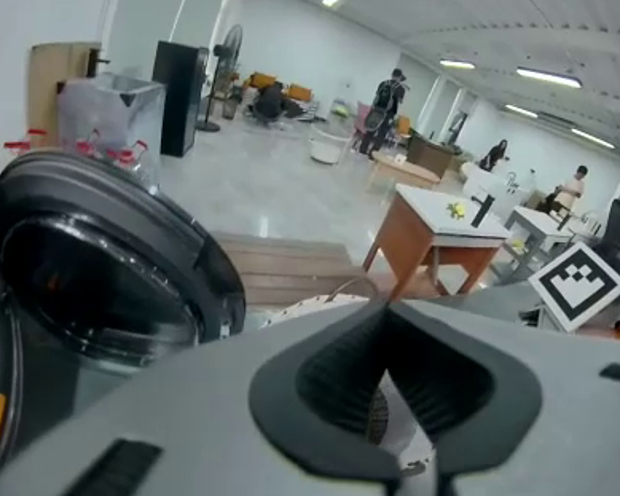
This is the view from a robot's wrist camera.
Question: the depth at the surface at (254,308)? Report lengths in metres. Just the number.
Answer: 1.189

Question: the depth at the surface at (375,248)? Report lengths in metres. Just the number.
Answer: 1.388

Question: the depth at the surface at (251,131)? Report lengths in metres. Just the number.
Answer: 3.586

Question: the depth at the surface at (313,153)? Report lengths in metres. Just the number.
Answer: 3.349

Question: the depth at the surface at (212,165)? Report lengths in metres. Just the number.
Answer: 2.437

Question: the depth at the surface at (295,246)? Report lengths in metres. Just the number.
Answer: 1.636

